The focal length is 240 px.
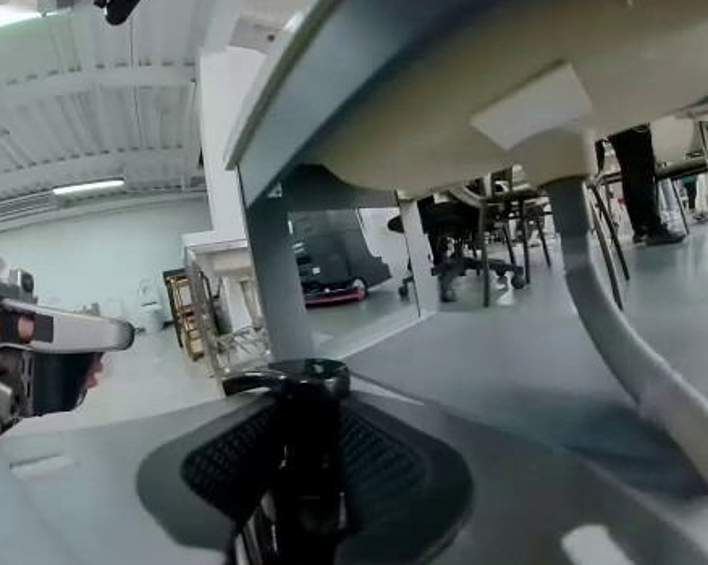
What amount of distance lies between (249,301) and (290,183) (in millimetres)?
968

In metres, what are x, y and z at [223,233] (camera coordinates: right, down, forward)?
(-0.516, -0.196, 0.874)

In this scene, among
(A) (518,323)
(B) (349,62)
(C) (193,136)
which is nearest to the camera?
(B) (349,62)

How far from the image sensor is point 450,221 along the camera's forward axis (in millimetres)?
1099

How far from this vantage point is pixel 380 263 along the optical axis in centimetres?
184.2

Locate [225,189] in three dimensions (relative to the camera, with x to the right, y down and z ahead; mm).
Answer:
(-891, -657, 1494)

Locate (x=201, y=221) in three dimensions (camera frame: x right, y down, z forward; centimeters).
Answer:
(-310.5, -124.1, 430.5)

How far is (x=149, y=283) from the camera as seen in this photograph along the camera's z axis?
366.8cm

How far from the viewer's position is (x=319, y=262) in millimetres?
1534

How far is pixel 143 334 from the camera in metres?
3.303

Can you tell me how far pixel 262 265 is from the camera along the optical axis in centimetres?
31.7

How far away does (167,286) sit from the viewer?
7.039 ft

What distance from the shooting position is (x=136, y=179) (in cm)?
309.0

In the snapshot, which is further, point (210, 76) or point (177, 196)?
point (177, 196)

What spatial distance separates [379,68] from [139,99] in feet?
11.317

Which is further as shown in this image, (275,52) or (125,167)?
(125,167)

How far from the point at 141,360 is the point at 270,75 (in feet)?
9.562

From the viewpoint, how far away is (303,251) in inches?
62.38

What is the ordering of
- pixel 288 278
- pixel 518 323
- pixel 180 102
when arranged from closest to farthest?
1. pixel 288 278
2. pixel 518 323
3. pixel 180 102

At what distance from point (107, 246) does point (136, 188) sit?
4.117 ft

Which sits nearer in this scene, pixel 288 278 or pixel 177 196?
pixel 288 278

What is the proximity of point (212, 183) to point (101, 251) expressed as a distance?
3983 millimetres

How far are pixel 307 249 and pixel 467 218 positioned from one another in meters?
0.964
